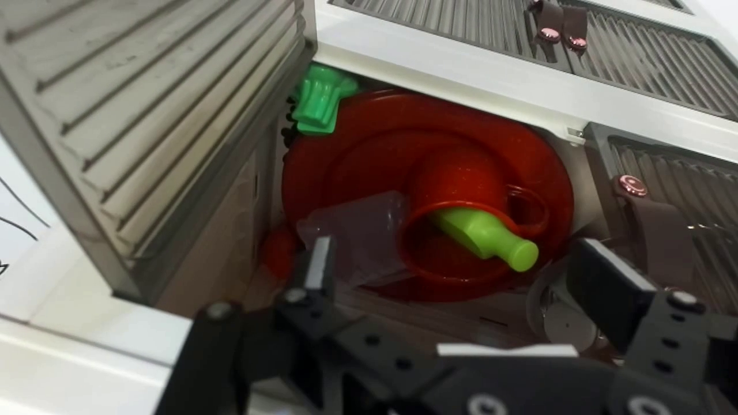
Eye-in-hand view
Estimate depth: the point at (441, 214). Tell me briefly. 32.7 centimeters, roughly.
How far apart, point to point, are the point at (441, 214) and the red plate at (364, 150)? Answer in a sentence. That's roughly 8.5 centimeters.
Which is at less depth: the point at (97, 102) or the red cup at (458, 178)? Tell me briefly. The point at (97, 102), I think.
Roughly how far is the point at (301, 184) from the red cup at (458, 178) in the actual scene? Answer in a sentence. I'd say 14.3 centimeters.
